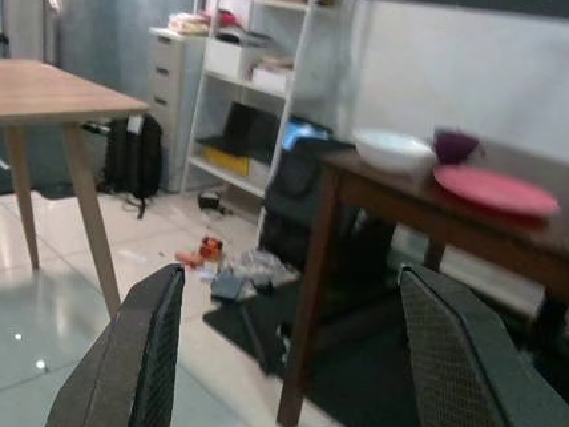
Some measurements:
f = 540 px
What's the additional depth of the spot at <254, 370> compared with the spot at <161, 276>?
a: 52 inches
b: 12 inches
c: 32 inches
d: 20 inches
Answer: a
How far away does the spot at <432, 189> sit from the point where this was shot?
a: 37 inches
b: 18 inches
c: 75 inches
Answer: a
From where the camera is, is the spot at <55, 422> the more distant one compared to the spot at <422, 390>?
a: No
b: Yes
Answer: a
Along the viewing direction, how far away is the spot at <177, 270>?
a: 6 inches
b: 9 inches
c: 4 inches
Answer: c
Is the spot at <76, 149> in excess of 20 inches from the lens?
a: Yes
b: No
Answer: a
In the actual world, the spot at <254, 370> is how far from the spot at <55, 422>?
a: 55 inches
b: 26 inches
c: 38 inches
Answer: a
